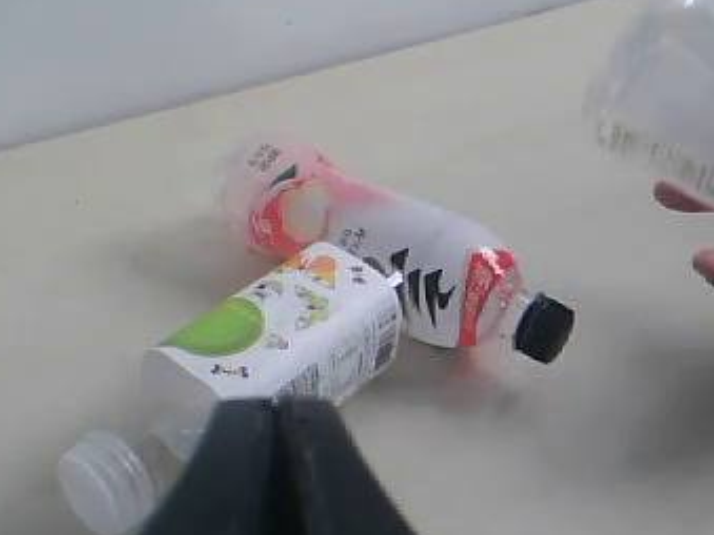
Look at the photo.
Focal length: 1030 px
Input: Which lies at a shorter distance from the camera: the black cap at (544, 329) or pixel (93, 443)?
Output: Pixel (93, 443), it seems.
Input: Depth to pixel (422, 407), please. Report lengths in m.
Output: Somewhere near 0.512 m.
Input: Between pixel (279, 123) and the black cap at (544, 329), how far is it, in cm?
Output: Around 27.7 cm.
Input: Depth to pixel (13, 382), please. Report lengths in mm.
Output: That's 502 mm.
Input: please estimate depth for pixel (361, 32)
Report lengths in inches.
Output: I'd estimate 30.7 in.
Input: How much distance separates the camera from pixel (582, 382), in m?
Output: Looks like 0.537 m.
